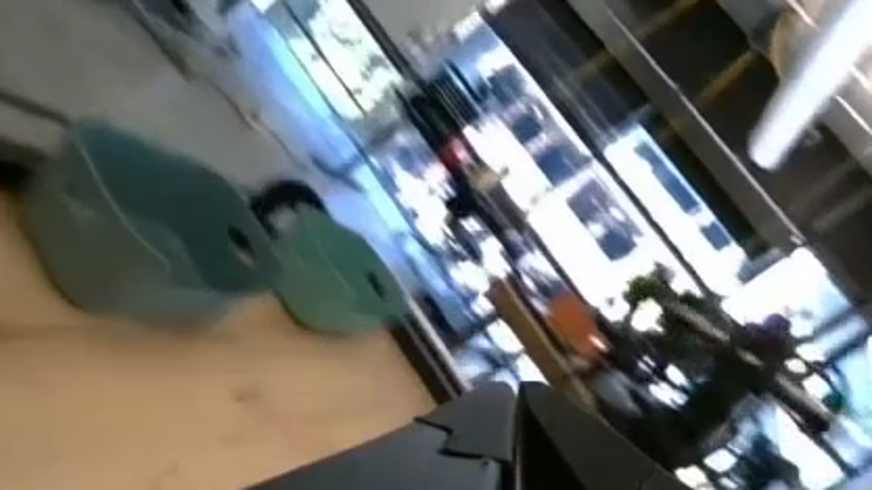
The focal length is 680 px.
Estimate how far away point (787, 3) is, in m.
3.633
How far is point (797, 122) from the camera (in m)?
3.494
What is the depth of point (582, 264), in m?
4.354
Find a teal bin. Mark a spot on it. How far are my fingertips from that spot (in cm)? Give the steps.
Where the fingertips would meet: pixel (515, 415), depth ~ 11.0 cm
Teal bin: pixel (126, 260), depth ~ 34.2 cm
Forward = object depth - fingertip depth = 34.2 - 11.0 = 23.2 cm
Right of the fingertips ~ -17.5 cm
Down from the fingertips ~ -3.7 cm
Total distance = sqrt(forward**2 + right**2 + down**2) = sqrt(23.2**2 + (-17.5)**2 + (-3.7)**2) = 29.3 cm
